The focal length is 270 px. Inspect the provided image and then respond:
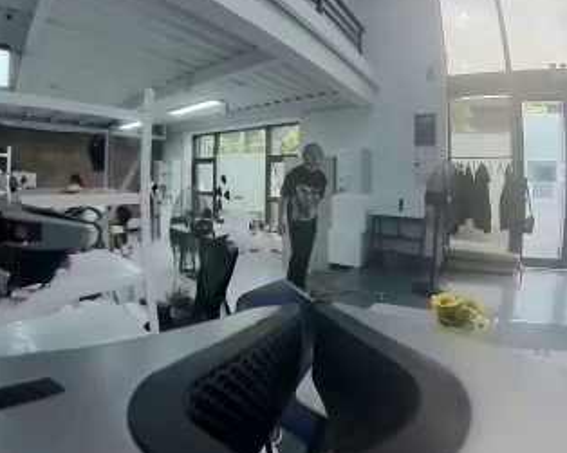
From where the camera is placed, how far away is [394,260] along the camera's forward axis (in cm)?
353.6

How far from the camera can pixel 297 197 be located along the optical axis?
280.6 cm

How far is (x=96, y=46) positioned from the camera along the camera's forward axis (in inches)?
87.37

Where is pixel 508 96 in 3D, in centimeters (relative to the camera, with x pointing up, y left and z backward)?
(167.0, -311.7, -272.6)

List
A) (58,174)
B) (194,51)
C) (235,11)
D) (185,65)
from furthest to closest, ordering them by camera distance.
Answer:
(58,174) → (185,65) → (194,51) → (235,11)

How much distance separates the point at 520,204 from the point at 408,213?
155.2cm

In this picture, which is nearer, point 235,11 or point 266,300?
point 266,300

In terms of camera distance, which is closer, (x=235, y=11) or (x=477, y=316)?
(x=477, y=316)

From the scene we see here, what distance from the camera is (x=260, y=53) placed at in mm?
2401

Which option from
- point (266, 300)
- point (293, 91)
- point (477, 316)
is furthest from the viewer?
point (293, 91)

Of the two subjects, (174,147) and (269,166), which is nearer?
(269,166)

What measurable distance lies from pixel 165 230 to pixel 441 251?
546.4cm

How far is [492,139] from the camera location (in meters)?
2.991

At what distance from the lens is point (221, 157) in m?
5.806

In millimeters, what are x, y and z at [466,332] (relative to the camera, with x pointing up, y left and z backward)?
(-352, -548, -730)

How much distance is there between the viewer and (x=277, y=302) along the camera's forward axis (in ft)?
3.787

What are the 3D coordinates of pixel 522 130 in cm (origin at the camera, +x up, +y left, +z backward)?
(115.5, -324.2, -271.3)

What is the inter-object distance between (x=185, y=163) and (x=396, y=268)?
473.8 centimetres

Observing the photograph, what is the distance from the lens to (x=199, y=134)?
566.7 cm

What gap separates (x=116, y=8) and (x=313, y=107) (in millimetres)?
3193

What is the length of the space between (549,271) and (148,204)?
4.606 meters

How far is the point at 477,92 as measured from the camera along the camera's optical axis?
9.680ft

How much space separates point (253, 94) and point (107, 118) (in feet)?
10.671
